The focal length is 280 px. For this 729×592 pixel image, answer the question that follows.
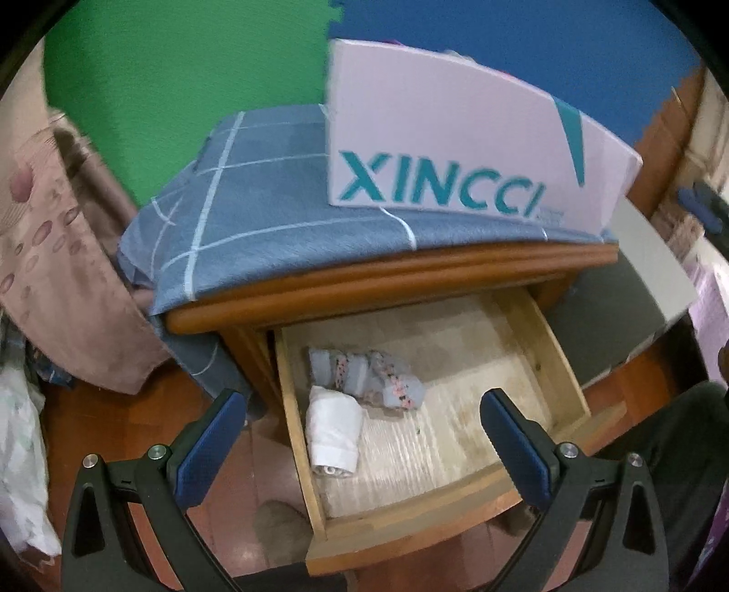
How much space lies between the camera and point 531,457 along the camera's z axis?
6.5 centimetres

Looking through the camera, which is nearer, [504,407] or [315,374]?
[504,407]

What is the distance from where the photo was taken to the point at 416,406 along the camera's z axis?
312 millimetres

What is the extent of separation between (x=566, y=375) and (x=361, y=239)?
1.180ft

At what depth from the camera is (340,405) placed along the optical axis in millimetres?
293

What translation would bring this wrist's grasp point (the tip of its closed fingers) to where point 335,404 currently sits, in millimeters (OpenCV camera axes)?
(-30, 68, 160)

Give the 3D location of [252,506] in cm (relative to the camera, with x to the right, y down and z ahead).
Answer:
(-22.6, 40.1, 43.6)

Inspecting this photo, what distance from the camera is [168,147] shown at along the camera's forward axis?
1.303 feet

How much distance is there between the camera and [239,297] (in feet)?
0.497

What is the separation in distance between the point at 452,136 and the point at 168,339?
233 millimetres

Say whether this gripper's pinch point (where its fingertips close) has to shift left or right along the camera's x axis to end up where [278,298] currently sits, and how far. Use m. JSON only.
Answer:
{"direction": "left", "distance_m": 0.050}

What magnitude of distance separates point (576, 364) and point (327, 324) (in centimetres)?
48.5

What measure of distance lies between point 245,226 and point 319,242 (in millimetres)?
55

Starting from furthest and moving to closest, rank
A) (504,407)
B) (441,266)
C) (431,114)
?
(441,266) > (431,114) > (504,407)

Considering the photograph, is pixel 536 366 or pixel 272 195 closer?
pixel 272 195

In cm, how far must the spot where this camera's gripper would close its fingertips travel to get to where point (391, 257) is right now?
8.0

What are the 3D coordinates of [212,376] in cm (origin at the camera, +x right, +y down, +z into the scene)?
(-14.2, 6.3, 23.1)

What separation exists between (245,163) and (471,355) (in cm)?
39.1

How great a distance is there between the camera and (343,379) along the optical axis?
1.101 feet

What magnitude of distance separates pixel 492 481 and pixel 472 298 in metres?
0.311

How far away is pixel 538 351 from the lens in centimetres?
37.1

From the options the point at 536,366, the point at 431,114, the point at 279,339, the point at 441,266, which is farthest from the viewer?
the point at 536,366

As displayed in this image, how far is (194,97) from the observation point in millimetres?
342

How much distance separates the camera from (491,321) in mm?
438

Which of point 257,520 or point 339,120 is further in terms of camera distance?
point 257,520

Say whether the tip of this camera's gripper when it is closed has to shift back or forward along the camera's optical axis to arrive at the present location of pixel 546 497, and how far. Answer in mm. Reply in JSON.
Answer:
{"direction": "back", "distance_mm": 78}

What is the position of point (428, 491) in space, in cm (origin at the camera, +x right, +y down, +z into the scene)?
(7.8, 22.0, 28.1)
